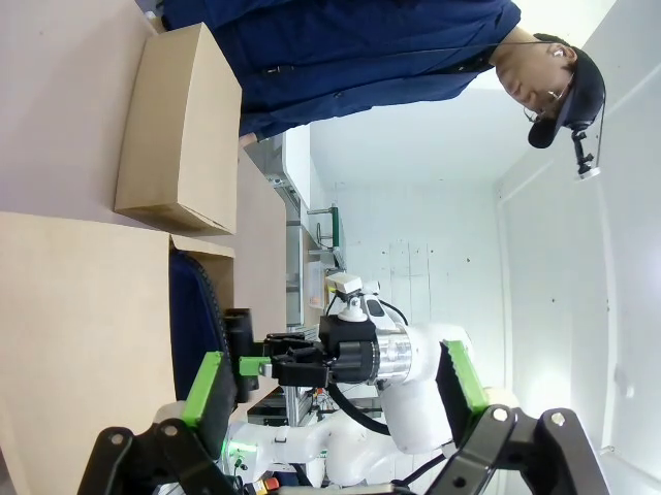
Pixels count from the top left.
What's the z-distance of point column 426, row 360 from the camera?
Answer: 0.506 m
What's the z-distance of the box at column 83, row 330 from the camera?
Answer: 0.237 m
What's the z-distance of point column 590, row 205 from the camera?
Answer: 2.103 m
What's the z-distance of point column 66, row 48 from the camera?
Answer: 0.257 m
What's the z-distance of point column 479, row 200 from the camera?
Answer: 3.829 m
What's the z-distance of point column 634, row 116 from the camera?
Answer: 1.538 m
